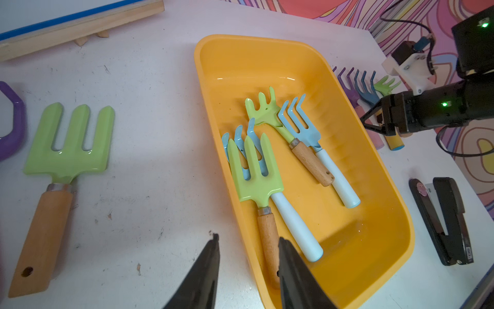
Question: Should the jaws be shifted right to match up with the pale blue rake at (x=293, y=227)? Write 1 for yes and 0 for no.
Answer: 1

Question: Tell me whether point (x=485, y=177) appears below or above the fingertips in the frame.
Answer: above

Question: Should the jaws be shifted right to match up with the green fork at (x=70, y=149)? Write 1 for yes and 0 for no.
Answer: 0

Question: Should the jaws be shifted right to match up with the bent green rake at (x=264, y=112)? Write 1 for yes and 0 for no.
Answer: 1

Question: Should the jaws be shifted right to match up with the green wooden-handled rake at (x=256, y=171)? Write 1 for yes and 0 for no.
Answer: 1

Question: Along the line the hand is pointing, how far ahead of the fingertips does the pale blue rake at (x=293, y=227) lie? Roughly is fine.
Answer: approximately 11 cm

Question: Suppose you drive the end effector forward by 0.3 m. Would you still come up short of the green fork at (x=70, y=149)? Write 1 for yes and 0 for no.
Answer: 0

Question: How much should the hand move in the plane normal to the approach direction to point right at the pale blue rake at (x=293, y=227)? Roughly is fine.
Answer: right by 6 cm, down by 11 cm

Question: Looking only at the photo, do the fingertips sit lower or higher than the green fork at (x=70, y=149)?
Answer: lower

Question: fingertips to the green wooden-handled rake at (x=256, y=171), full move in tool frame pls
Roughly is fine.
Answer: right by 1 cm, down by 5 cm, forward by 15 cm

